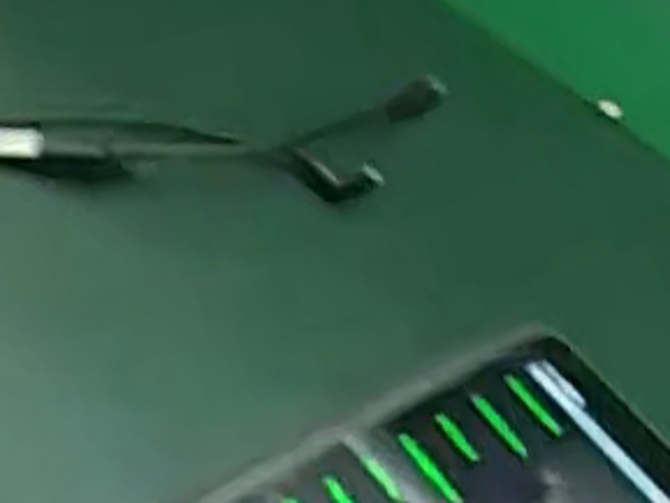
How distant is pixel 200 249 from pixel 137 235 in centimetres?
2.4

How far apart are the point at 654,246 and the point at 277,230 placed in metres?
0.139

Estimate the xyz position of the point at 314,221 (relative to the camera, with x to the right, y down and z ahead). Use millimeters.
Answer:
(-8, -11, 529)

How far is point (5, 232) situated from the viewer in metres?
0.526

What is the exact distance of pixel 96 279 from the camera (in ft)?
1.751

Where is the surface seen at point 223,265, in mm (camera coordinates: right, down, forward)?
(-42, 5, 533)

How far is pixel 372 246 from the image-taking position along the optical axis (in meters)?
0.532

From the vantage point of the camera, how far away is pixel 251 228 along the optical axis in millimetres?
529

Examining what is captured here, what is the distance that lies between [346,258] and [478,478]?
271 millimetres

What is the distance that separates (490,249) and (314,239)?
6.6 centimetres

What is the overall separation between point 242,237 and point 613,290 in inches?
5.41

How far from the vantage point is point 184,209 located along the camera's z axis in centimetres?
52.5

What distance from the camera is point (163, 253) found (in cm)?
53.0

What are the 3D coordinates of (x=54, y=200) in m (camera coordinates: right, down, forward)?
(-0.103, -0.019, 0.525)

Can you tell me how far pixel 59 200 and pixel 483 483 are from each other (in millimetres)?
337

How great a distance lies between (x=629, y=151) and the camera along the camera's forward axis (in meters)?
0.549

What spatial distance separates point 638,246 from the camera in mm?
529

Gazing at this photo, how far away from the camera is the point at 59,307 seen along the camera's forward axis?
0.537 m
